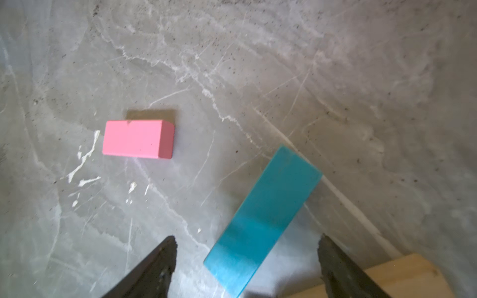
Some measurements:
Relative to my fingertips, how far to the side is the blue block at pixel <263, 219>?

Right by 1.1 centimetres.

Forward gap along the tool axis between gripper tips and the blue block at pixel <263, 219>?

About 1.0 centimetres.

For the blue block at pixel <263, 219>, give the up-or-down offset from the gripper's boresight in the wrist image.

Up by 0.9 centimetres.

